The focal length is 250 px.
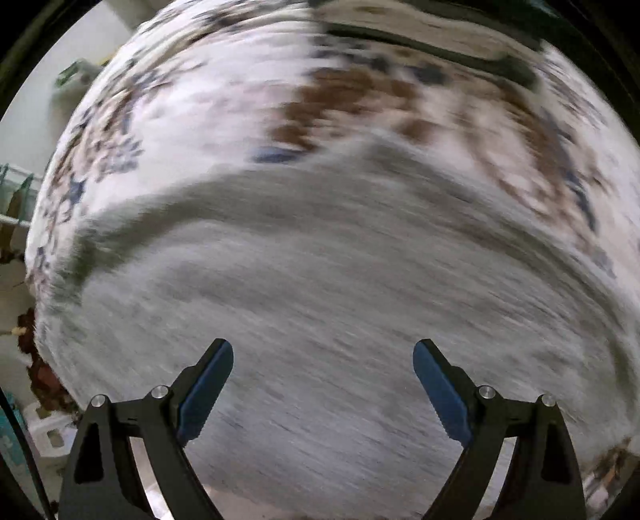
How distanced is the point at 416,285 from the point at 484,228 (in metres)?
0.075

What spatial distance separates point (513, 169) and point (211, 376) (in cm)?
26.4

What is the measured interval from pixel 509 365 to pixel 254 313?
212 mm

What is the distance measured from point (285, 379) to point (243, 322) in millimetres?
52

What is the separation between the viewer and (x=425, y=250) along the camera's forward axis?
0.167m

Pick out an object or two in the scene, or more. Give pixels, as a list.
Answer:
- rack [17, 200]

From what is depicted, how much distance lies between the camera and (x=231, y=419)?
5.92 inches

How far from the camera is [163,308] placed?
183mm

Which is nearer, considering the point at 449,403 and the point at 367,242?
the point at 449,403

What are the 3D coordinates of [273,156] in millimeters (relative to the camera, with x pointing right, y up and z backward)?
(-40, 94, -184)

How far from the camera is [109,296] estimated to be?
193mm

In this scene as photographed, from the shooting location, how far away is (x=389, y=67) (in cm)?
18.0

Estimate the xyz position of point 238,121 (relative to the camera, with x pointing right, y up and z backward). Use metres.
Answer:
(-0.078, 0.143, -0.192)

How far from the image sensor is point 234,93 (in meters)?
0.197

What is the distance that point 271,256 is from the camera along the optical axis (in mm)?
176

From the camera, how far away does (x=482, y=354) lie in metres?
0.155

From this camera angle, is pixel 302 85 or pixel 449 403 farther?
pixel 302 85
